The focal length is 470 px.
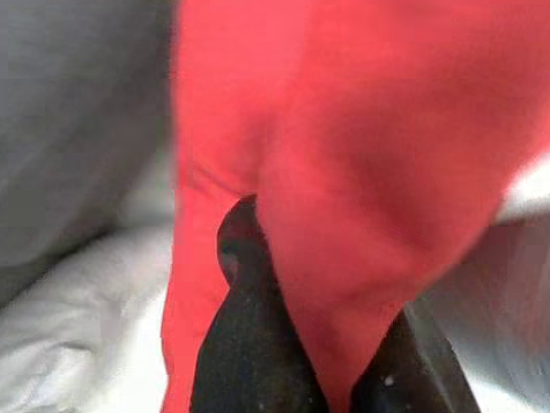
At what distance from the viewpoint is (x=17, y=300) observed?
18.10 inches

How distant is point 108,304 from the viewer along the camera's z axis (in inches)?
21.04

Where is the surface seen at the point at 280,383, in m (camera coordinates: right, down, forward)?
(0.001, 0.020, 0.054)

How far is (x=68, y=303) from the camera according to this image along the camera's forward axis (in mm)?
500

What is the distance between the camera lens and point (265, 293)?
0.06 metres

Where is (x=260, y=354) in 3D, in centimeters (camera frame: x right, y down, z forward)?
(-0.2, 1.8, 5.6)

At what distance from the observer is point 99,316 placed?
1.743 feet

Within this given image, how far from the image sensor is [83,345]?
20.77 inches

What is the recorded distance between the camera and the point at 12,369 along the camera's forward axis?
489 millimetres

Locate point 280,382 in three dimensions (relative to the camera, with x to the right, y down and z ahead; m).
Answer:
(0.001, 0.020, 0.054)

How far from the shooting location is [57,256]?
0.45 m

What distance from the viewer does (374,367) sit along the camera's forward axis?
5.7 cm

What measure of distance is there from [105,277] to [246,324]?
0.50 meters
